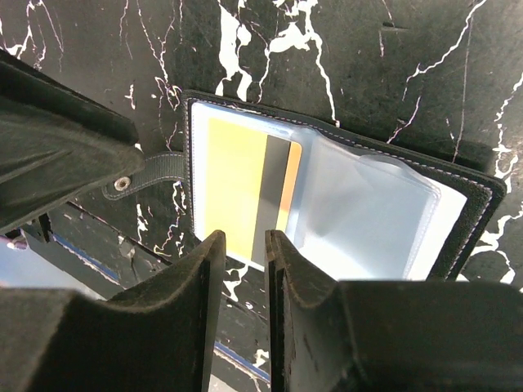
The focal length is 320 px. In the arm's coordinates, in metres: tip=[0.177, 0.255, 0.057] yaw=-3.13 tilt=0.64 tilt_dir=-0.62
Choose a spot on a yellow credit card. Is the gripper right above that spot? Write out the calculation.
Yellow credit card: pixel (251, 173)
Spot straight below the gripper: (277, 204)
Error right in the picture ≈ -0.016 m
Error up in the picture ≈ 0.014 m
Picture right, in the arm's axes = (cos(yaw), sin(yaw)) = (cos(-3.13), sin(-3.13)) = (-1.000, -0.012)
Picture up, in the arm's axes = (-sin(yaw), cos(yaw)) = (0.012, -1.000)
Move = error right · picture right + error up · picture up = -0.016 · (-1.000, -0.012) + 0.014 · (0.012, -1.000) = (0.016, -0.014) m
Goal = tip + move = (0.177, 0.255) + (0.016, -0.014) = (0.193, 0.241) m
Distance to move = √(0.016² + (-0.014)²) = 0.021 m
Lined up (within 0.02 m)? 0.021 ≥ 0.02, so no
